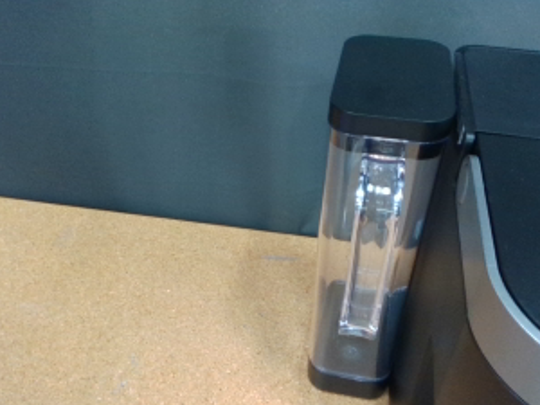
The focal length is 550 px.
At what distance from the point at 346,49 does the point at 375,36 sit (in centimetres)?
3.3

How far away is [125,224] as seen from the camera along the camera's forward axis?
0.705 meters

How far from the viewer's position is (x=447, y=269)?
31.5 cm

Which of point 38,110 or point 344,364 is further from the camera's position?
point 38,110

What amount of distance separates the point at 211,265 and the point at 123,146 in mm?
182

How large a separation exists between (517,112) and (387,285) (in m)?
0.135

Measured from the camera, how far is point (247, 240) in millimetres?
685

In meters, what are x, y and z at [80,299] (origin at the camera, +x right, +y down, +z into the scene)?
(-0.207, 0.106, 0.607)

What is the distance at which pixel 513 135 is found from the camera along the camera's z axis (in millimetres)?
314

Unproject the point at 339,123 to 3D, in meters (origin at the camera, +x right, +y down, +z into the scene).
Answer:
(0.043, -0.049, 0.342)

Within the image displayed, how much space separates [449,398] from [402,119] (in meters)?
0.157

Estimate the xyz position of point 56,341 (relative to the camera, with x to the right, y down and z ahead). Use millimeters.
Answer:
(-215, 140, 565)

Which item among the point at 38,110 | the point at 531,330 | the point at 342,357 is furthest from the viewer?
the point at 38,110

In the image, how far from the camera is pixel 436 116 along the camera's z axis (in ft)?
1.079

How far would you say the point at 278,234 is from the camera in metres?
0.693

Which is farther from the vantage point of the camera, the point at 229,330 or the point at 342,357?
the point at 229,330

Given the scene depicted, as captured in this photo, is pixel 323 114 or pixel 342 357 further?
pixel 323 114

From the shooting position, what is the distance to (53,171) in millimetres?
712

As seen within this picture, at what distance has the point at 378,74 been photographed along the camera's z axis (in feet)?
1.211

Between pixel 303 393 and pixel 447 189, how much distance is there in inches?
10.83

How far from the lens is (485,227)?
25.2cm

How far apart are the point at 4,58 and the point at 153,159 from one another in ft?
0.642

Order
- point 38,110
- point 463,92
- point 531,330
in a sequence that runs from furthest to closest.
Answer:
point 38,110
point 463,92
point 531,330
